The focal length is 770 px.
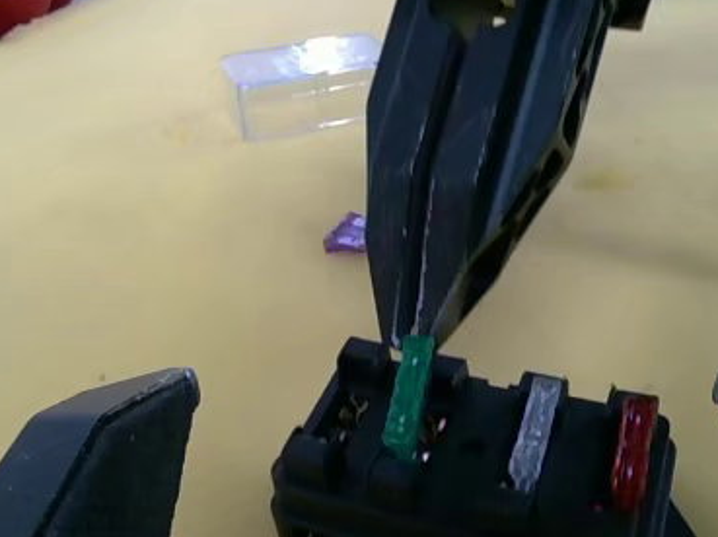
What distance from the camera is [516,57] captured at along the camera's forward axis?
0.116 metres

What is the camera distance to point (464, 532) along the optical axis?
0.377ft

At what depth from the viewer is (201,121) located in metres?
0.314

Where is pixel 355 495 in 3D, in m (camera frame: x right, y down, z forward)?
(-0.001, 0.037, 0.123)

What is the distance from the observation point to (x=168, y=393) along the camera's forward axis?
9.4cm

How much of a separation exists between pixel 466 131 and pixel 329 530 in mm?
69

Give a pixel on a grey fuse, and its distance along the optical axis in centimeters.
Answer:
(536,432), 12.0 centimeters

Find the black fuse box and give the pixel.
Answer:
(479,526)

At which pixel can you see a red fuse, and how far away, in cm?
[633,448], 11.4 cm

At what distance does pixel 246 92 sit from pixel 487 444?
7.88 inches

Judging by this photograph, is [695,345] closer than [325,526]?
No

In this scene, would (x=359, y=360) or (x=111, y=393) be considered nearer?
(x=111, y=393)

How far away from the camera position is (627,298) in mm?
201

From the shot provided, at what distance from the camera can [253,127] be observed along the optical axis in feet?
0.969

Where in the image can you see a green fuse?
(409, 399)

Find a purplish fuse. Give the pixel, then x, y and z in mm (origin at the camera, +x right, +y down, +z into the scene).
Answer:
[345, 232], at (-4, -10, 234)

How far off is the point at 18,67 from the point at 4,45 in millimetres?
40

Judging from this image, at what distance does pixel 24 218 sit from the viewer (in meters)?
0.258

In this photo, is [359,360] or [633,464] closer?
[633,464]

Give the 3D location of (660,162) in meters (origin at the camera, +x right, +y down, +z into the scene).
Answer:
(0.104, -0.036, 0.263)

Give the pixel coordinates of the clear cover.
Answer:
[304,76]

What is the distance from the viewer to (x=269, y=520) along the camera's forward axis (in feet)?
0.495

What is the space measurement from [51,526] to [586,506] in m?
0.080
